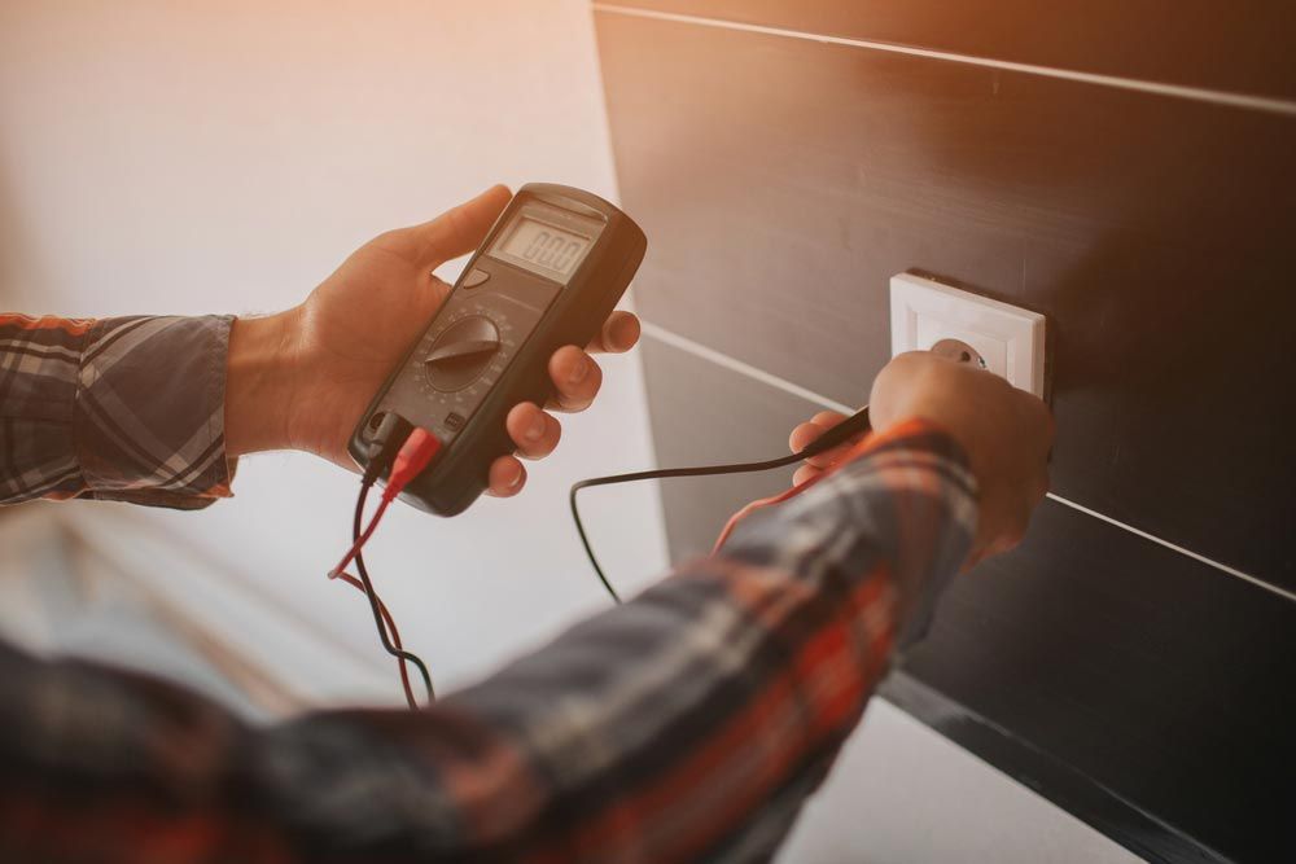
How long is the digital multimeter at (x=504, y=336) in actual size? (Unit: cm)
Probably 16.5 cm.
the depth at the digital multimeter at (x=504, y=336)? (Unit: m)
Roughly 0.764 m from the viewpoint.
